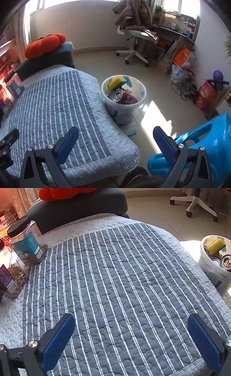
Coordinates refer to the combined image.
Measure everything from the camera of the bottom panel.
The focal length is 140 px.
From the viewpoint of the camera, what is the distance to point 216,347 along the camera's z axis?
0.059 m

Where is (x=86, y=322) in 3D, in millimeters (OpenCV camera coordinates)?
(-66, 91, 289)

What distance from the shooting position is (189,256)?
1.198 feet

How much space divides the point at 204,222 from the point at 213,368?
148.3cm

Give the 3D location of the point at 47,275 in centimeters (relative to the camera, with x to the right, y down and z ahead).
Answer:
(-21.5, -1.8, 38.9)

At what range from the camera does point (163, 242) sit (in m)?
0.418

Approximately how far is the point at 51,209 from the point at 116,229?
34.1 centimetres

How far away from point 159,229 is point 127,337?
413 millimetres

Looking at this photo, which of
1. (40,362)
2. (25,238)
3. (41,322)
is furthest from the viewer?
(25,238)

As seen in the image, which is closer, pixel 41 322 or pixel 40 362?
pixel 40 362

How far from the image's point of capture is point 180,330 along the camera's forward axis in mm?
249

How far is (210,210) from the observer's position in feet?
3.303

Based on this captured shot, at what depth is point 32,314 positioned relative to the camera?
0.314 m

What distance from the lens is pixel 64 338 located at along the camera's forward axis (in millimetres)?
96

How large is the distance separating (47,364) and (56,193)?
1.960 feet

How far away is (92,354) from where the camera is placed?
0.246 metres

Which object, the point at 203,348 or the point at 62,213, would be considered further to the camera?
the point at 62,213

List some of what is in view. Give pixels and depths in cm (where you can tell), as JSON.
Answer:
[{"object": "teal-labelled jar", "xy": [26, 241], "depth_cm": 34.7}, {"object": "dark grey cushion", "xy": [79, 204], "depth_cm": 52.9}, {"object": "purple-labelled jar", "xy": [4, 270]}, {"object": "white bucket", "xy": [209, 261], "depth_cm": 31.7}, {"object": "striped quilt", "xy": [114, 281], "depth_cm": 34.8}]
